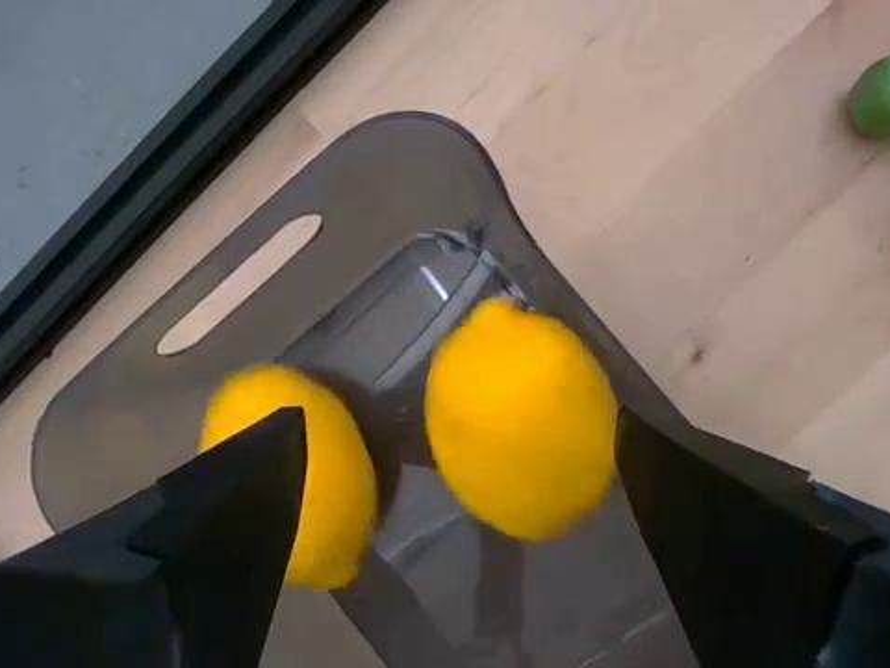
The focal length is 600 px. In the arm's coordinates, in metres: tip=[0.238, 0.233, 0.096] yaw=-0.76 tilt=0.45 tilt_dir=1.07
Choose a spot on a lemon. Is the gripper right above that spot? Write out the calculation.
Lemon: pixel (520, 401)
Going straight down, the gripper lands at: (470, 430)
Gap right in the picture: about 0.013 m
Gap up in the picture: about 0.008 m
Picture right, in the arm's axes = (cos(yaw), sin(yaw)) = (cos(-0.76), sin(-0.76)) = (0.725, -0.689)
Picture up, in the arm's axes = (-sin(yaw), cos(yaw)) = (0.689, 0.725)
Move = gap right * picture right + gap up * picture up = 0.013 * (0.725, -0.689) + 0.008 * (0.689, 0.725) = (0.015, -0.003) m
New position = tip + move = (0.238, 0.233) + (0.015, -0.003) = (0.253, 0.230) m
Distance to move = sqrt(0.015^2 + (-0.003)^2) = 0.015 m
Lined up (within 0.02 m)? 0.015 < 0.02, so yes
